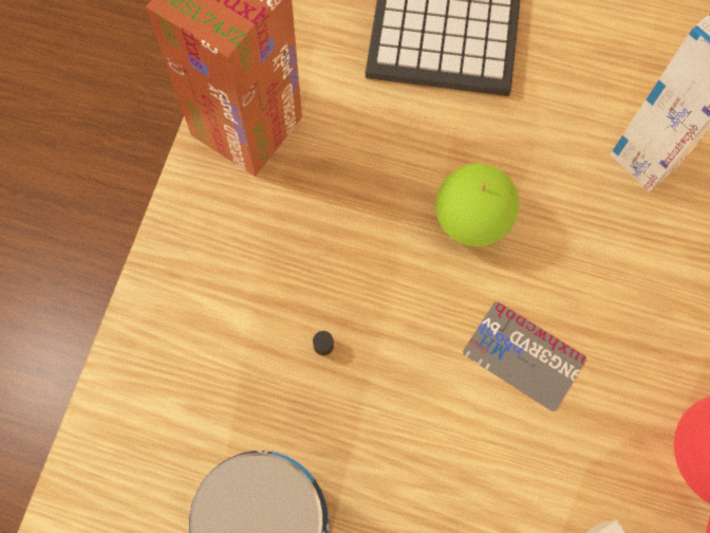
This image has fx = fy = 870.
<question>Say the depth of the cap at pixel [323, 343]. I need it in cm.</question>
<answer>69.5</answer>
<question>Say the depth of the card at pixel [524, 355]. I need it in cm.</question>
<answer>71.1</answer>
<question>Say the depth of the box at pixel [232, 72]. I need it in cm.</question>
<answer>59.8</answer>
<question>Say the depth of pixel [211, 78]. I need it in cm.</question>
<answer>62.9</answer>
